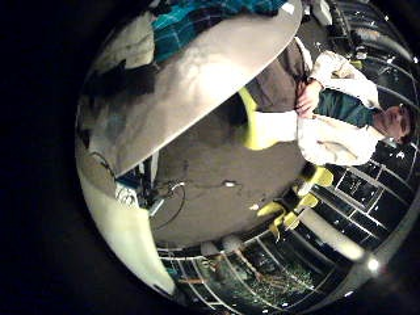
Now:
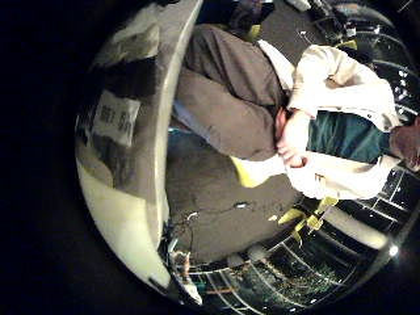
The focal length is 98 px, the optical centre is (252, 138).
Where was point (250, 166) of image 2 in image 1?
[265, 124]
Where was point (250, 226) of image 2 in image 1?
[231, 211]
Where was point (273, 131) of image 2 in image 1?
[296, 91]
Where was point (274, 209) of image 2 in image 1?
[258, 198]
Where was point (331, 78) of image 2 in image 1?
[335, 73]
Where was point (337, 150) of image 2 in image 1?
[336, 115]
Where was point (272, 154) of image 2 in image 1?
[292, 108]
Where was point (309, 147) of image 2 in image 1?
[317, 110]
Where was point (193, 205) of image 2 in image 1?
[183, 173]
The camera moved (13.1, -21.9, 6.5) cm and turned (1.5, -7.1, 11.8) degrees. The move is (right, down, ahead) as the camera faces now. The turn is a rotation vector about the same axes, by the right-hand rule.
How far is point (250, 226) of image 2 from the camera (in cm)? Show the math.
Same point in image 1: (231, 211)
Lens distortion: too large to triangulate
Depth by eye ≈ 137.0 cm
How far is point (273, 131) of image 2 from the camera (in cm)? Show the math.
Same point in image 1: (296, 91)
Lens distortion: too large to triangulate
Depth by eye ≈ 31.5 cm
